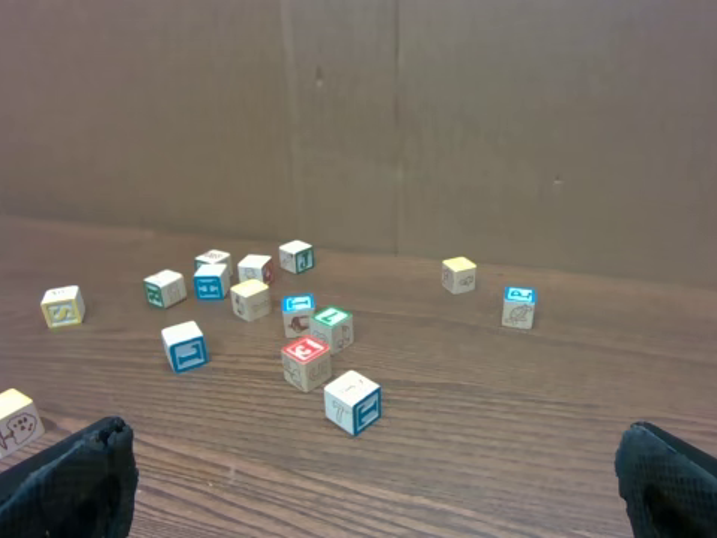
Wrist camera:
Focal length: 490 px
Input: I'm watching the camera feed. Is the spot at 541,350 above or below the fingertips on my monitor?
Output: above
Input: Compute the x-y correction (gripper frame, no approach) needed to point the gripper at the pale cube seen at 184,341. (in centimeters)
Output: 18 centimetres left, 16 centimetres down
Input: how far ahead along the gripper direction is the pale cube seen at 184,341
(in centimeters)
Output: 28 centimetres
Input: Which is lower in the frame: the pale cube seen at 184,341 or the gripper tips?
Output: the gripper tips
